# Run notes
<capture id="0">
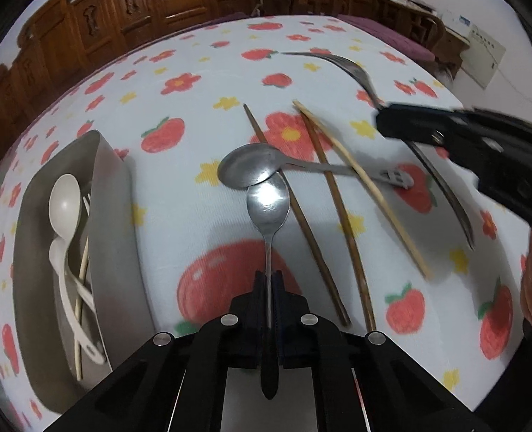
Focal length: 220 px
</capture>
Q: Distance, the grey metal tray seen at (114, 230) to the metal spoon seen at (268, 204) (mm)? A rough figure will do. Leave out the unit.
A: 105
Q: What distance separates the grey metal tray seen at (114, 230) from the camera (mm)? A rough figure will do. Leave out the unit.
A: 114
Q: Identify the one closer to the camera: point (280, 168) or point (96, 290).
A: point (96, 290)
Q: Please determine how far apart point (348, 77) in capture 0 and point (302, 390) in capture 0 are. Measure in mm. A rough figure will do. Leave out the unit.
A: 328
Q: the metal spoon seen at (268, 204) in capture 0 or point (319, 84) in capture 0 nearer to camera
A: metal spoon seen at (268, 204) in capture 0
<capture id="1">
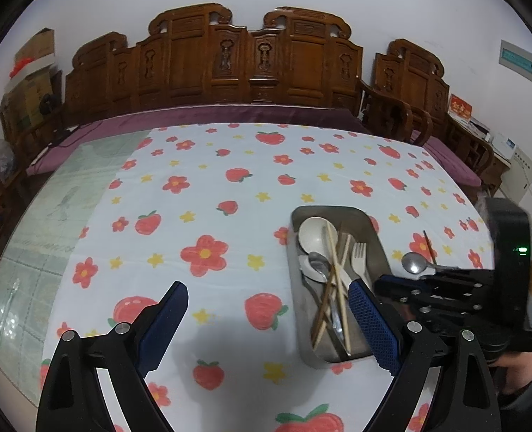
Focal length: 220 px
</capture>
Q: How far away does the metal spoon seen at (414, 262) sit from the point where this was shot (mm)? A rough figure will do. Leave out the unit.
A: 297
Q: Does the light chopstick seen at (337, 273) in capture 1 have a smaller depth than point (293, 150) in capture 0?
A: No.
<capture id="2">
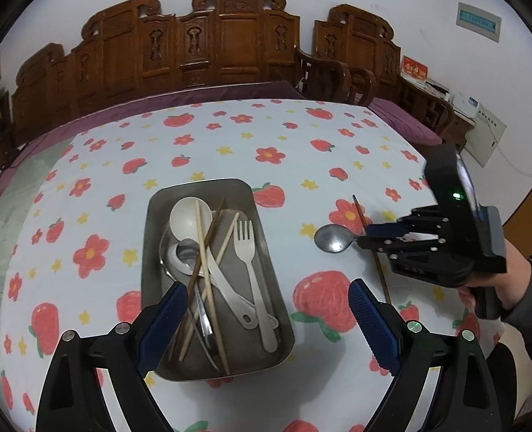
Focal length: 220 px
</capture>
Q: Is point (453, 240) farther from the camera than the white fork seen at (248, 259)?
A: No.
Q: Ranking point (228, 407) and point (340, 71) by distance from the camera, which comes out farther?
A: point (340, 71)
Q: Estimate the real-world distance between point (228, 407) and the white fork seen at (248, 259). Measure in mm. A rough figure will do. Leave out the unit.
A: 166
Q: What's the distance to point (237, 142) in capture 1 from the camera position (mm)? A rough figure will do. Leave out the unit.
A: 536
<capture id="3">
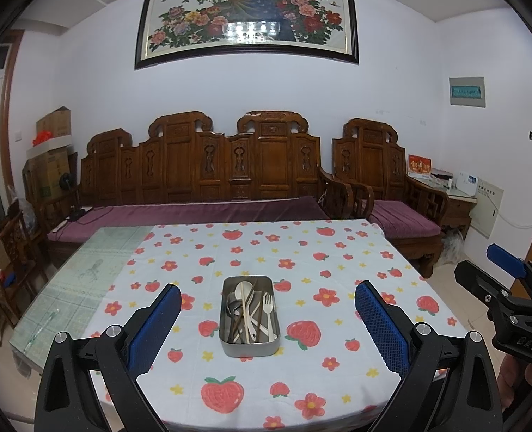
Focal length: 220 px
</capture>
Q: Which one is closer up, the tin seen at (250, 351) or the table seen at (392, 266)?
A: tin
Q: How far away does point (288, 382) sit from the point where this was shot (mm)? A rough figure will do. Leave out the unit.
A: 319
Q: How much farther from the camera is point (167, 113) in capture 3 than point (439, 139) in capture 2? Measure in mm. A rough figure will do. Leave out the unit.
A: 543
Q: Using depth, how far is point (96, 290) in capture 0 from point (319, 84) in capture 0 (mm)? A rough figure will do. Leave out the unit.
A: 280
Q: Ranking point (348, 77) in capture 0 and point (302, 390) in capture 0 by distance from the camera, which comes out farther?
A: point (348, 77) in capture 0
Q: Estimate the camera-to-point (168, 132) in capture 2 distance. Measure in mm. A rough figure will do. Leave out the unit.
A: 435
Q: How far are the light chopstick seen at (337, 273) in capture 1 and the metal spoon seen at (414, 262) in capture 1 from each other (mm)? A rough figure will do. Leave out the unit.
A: 162
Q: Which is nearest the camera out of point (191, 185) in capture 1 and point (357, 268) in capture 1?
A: point (357, 268) in capture 1
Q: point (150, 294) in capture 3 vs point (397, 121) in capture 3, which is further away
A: point (397, 121) in capture 3
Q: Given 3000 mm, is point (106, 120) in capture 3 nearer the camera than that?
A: Yes.
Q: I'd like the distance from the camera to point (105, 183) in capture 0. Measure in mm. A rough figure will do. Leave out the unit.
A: 116
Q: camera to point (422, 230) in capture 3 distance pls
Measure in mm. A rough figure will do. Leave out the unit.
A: 1086
